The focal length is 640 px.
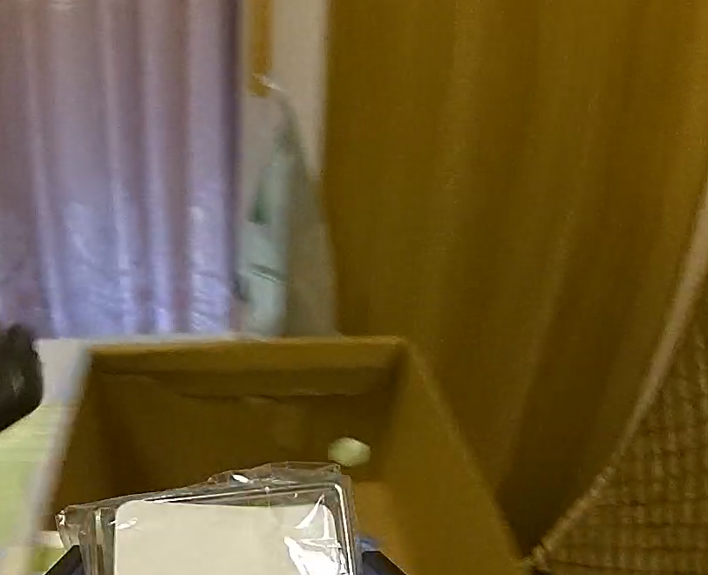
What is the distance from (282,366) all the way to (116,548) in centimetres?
28.8

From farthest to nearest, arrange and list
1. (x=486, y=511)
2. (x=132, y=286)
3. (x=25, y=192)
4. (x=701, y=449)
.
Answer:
(x=132, y=286) > (x=25, y=192) > (x=701, y=449) > (x=486, y=511)

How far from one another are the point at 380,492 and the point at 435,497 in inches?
4.43

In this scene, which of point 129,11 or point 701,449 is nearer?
point 701,449

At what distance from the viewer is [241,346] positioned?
400 mm

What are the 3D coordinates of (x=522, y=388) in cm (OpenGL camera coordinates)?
(22.0, -12.2, -82.0)

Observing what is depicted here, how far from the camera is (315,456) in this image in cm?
45.3

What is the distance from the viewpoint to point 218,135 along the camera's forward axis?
4.482ft

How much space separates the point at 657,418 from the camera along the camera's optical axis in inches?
28.60

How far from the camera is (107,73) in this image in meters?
1.279

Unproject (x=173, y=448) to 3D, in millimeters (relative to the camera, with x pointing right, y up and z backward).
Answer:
(-123, -109, -426)

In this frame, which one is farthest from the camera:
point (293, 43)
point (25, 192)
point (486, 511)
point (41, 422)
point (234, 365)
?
point (25, 192)

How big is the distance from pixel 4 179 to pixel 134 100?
0.352m

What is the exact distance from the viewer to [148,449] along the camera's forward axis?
1.383ft

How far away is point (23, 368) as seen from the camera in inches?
6.06

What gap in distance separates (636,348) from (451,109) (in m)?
0.436

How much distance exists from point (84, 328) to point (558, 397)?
3.810ft

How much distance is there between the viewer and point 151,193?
141.3 cm

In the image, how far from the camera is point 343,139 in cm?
62.5

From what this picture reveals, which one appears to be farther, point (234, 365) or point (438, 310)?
point (438, 310)

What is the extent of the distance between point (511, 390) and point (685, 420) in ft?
0.761

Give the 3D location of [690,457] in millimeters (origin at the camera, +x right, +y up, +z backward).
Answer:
(397, -173, -665)
